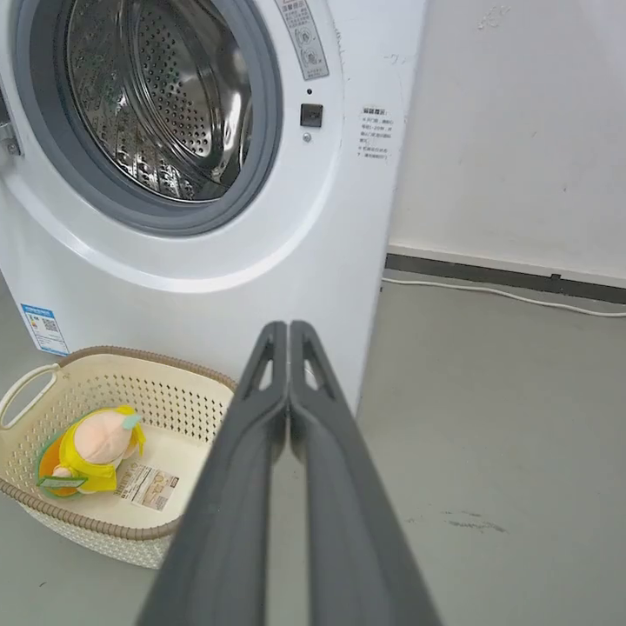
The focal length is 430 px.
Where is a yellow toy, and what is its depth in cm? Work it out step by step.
Location: (103, 437)
Edge pixels: (40, 462), (144, 443)
Size in pixels = sqrt((144 - 40)^2 + (462 - 443)^2) = 106 px
Real size ≈ 14.2 cm
Depth = focal length * real size / size in pixels = 430 * 14.2 / 106 = 57.6 cm
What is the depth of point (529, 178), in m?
0.875
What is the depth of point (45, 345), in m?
0.786
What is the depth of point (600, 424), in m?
0.703
